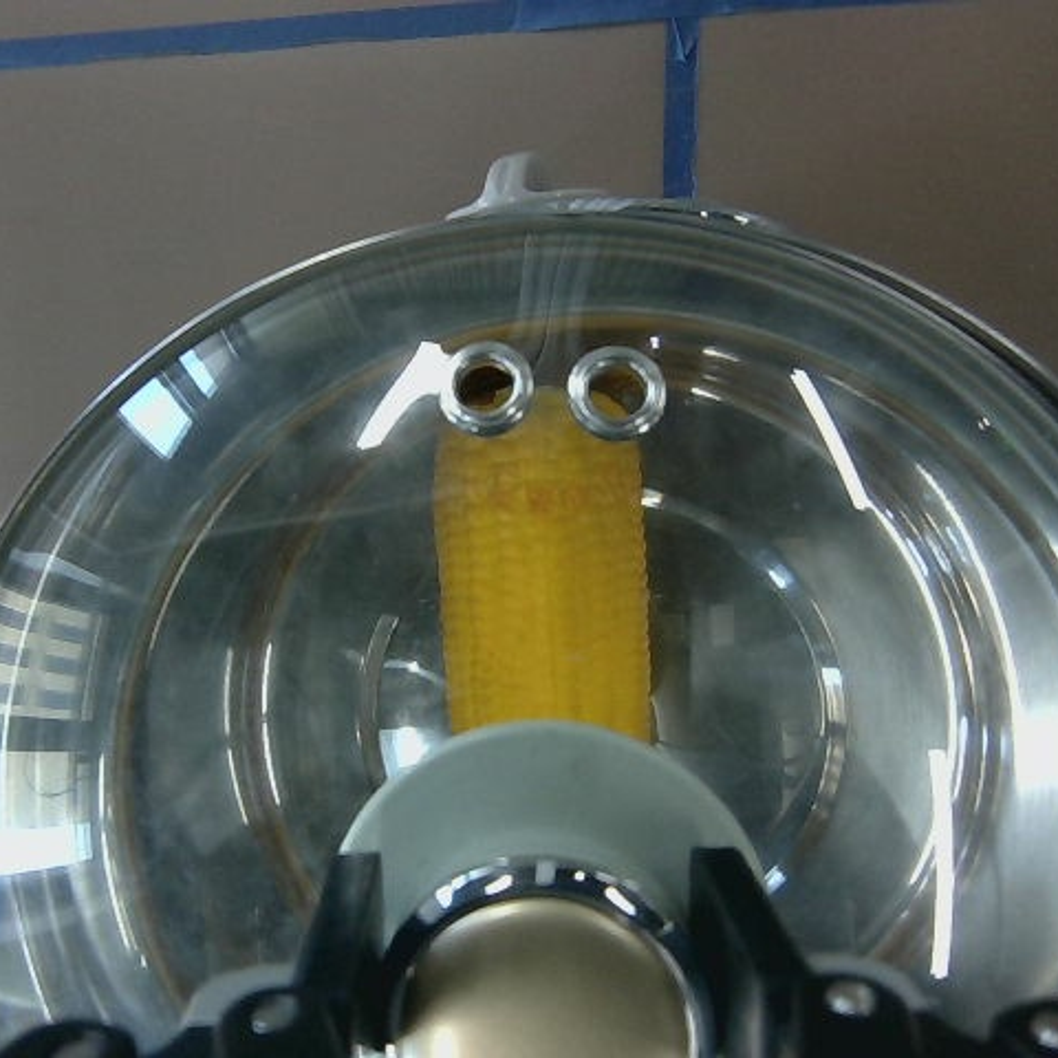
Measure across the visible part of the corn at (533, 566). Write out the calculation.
True span ≈ 4.8 cm
Endpoints: (439, 571), (644, 562)
Span in pixels = √((644 - 439)² + (571 - 562)²) = 205 px
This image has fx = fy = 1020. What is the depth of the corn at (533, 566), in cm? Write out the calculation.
Depth = focal length · true span / span in pixels = 1020 · 4.8 / 205 = 23.9 cm
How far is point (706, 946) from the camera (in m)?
0.143
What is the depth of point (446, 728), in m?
0.289
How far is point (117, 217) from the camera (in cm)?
33.7
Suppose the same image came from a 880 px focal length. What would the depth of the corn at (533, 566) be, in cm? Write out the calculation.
Depth = focal length · true span / span in pixels = 880 · 4.8 / 205 = 20.6 cm
